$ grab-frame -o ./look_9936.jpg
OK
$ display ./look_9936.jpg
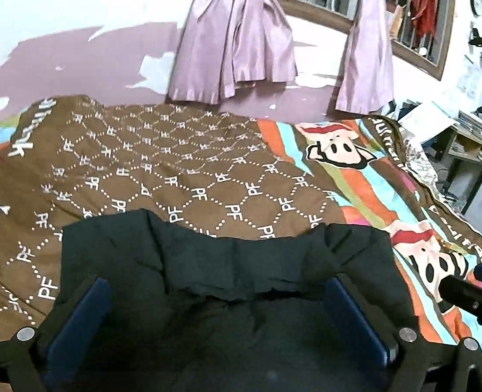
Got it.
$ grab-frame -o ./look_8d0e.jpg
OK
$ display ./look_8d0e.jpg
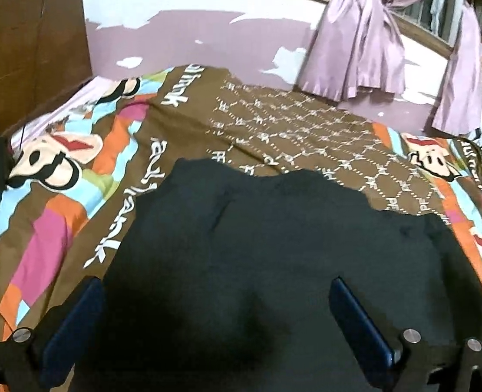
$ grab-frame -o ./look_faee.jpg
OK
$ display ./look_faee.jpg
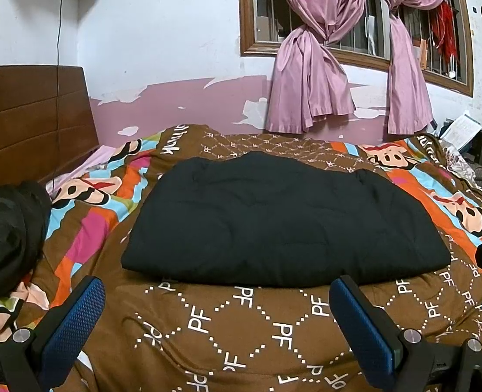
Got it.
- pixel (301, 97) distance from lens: 1.269 meters.
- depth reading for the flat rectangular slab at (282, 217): 0.357 meters.
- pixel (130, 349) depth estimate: 0.253 meters.
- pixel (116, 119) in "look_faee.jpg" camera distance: 1.334 meters.
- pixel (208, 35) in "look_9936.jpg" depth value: 0.820 meters.
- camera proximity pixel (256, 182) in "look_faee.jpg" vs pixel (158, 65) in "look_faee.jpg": Pixel (256, 182) in "look_faee.jpg".
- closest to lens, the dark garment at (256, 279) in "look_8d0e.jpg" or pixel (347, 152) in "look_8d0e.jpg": The dark garment at (256, 279) in "look_8d0e.jpg".
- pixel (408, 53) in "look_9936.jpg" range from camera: 1.120 meters.
